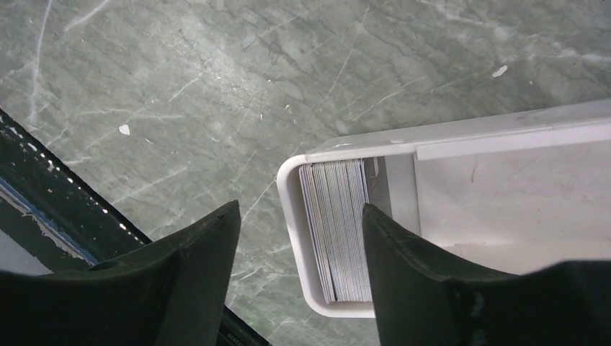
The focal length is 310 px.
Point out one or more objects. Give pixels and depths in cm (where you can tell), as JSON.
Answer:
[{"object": "credit cards", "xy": [337, 231], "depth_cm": 16.5}, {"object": "white tray", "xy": [432, 137]}]

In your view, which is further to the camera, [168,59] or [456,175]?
[168,59]

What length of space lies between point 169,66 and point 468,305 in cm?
23.1

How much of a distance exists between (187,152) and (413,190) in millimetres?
168

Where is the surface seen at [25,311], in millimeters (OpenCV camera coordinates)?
(-39, 19, 43)

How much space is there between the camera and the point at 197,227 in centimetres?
11.0

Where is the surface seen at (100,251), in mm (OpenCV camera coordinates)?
(-202, 76, 296)

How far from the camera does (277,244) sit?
248 mm

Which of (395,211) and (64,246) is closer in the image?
(395,211)

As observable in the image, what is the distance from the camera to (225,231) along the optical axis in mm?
124

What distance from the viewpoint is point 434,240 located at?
0.696ft

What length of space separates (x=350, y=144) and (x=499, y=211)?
10.7cm

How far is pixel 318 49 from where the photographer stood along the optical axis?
19.3 centimetres

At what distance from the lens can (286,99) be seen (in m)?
0.208

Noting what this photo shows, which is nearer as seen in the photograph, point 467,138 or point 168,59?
point 467,138

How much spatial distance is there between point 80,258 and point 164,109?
0.617ft

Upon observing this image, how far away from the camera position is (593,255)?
0.623ft

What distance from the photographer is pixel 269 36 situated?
19.7 centimetres
